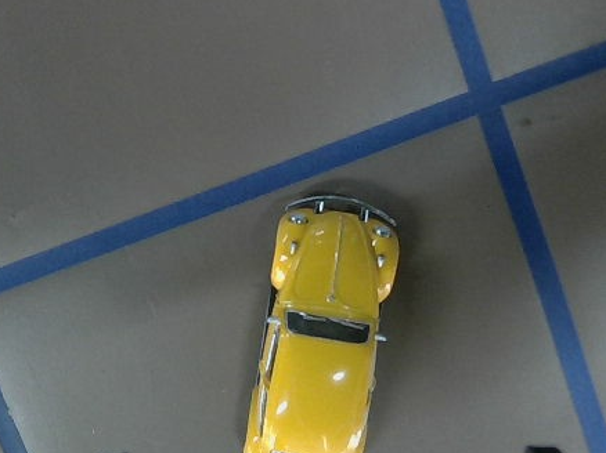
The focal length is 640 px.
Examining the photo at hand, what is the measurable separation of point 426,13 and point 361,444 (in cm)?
15.5

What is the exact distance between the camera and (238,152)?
23.9cm

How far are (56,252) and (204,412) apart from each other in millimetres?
86

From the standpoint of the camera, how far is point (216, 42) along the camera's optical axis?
234mm

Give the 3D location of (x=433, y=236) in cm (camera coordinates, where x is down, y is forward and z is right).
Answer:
(0.4, 24.3, 4.9)

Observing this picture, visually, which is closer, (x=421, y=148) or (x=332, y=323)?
(x=332, y=323)

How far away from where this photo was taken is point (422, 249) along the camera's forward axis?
0.243m

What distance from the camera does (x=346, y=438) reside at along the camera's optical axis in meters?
0.217

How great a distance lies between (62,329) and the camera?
24.8 cm

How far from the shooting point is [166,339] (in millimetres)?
249

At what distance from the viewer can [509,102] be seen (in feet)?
0.775

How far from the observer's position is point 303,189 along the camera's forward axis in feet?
0.789

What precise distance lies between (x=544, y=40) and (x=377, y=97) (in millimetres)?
62

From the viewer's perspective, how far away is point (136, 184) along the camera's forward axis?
0.241 m

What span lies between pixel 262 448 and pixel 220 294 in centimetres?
5.9

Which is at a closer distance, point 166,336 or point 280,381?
point 280,381

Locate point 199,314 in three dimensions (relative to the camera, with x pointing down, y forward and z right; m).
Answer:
(0.034, 0.247, -0.040)

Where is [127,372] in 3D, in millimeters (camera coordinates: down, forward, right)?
(58, 250, -69)

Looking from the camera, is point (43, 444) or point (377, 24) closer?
point (377, 24)

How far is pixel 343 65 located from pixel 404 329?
0.102 meters

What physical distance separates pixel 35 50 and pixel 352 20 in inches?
4.63
